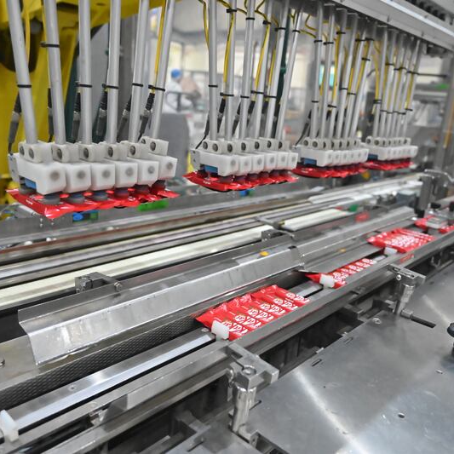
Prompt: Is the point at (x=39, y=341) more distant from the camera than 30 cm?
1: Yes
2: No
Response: 1

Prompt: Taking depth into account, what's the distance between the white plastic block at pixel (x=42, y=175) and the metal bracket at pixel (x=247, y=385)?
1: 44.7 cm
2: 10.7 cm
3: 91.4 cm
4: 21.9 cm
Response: 1

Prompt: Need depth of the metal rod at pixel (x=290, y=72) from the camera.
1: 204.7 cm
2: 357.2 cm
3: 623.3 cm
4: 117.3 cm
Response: 4

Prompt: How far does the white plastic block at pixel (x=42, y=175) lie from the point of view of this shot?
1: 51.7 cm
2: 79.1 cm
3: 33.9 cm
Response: 2

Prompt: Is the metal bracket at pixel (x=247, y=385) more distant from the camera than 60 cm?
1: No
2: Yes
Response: 2

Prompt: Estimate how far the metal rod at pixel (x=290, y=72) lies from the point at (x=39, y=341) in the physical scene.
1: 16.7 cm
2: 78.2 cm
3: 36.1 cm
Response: 2

